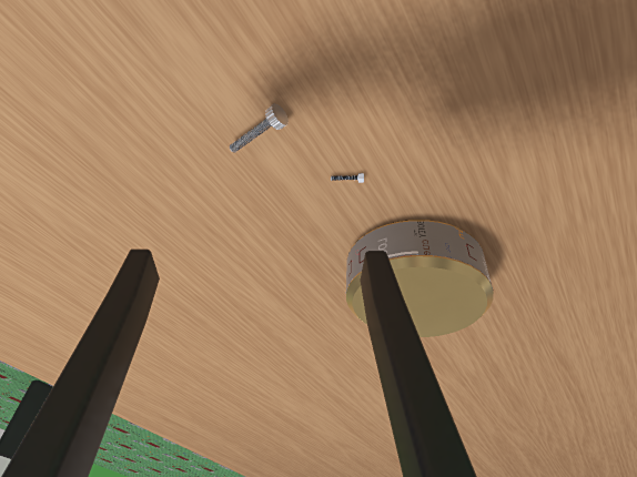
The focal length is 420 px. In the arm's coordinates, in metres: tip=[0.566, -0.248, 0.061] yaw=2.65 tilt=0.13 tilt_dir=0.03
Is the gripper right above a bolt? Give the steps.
Bolt: pixel (273, 119)
Spot straight below the gripper: (291, 111)
Error right in the image ≈ -0.007 m
Error up in the image ≈ 0.002 m
Image right, in the arm's axes = (cos(yaw), sin(yaw)) = (cos(2.65), sin(2.65)) = (-0.882, 0.472)
Image up, in the arm's axes = (-sin(yaw), cos(yaw)) = (-0.472, -0.882)
Move = error right × image right + error up × image up = -0.007 × (-0.882, 0.472) + 0.002 × (-0.472, -0.882) = (0.005, -0.005) m
Goal = tip + move = (0.566, -0.248) + (0.005, -0.005) = (0.571, -0.253) m
Distance to move = √(0.005² + (-0.005)²) = 0.007 m
Lined up (within 0.02 m)? 0.007 < 0.02, so yes
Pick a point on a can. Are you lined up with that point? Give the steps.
Can: pixel (427, 274)
Spot straight below the gripper: (291, 111)
Error right in the image ≈ 0.080 m
Error up in the image ≈ -0.075 m
Image right, in the arm's axes = (cos(yaw), sin(yaw)) = (cos(2.65), sin(2.65)) = (-0.882, 0.472)
Image up, in the arm's axes = (-sin(yaw), cos(yaw)) = (-0.472, -0.882)
Move = error right × image right + error up × image up = 0.080 × (-0.882, 0.472) + (-0.075) × (-0.472, -0.882) = (-0.035, 0.104) m
Goal = tip + move = (0.566, -0.248) + (-0.035, 0.104) = (0.531, -0.144) m
Distance to move = √((-0.035)² + 0.104²) = 0.110 m
Lined up (within 0.02 m)? 0.110 ≥ 0.02, so no
